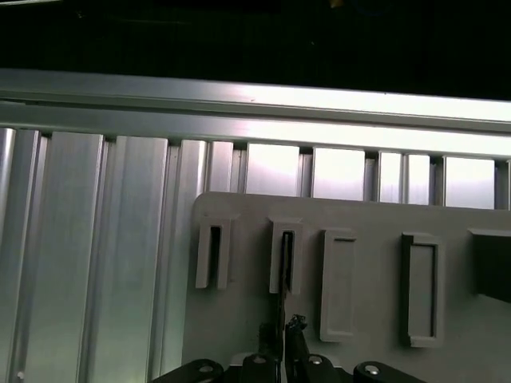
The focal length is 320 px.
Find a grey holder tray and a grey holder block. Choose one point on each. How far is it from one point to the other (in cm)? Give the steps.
Grey holder tray: at (402, 286), depth ≈ 17.7 cm
Grey holder block: at (423, 269), depth ≈ 17.0 cm
Difference in the image plane ≈ 1.4 cm
Depth difference = 17.7 − 17.0 = 0.7 cm
Distance = √(difference in the image plane² + depth difference²) = √(1.4² + 0.7²) = 1.6 cm
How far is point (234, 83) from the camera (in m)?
0.19
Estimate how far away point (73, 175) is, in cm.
18.7
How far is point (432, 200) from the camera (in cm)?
19.0
